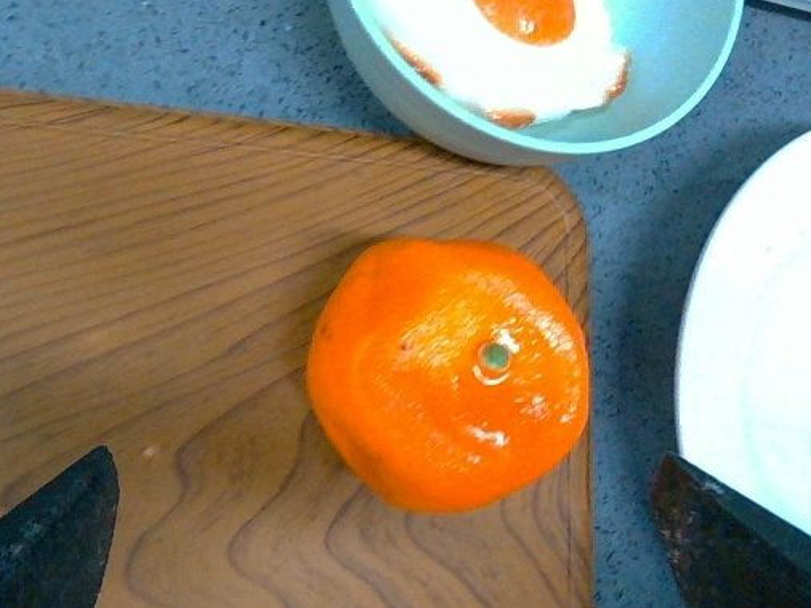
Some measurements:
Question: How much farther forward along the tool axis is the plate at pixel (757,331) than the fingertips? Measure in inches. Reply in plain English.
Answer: Along the tool axis, the plate at pixel (757,331) sits beyond the tool tip by 4.8 inches.

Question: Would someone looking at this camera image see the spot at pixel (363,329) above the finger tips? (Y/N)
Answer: Y.

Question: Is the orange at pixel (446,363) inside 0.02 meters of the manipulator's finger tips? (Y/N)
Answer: N

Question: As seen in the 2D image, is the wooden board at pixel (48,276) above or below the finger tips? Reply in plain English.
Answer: In the 2D image, the wooden board at pixel (48,276) is above the finger tips.

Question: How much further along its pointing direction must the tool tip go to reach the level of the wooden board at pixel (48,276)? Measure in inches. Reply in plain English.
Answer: The along-axis distance from the fingertips to the wooden board at pixel (48,276) works out to 3.6 inches.

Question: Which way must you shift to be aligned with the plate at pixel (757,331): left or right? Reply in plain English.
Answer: Compared with the jaws, the plate at pixel (757,331) is off to the right.

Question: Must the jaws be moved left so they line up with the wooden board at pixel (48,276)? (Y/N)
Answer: Y

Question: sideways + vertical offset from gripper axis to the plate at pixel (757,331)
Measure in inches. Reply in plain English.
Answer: The sideways and vertical offset from the gripper's axis to the plate at pixel (757,331) is 5.8 inches to the right and 1.5 inches down.

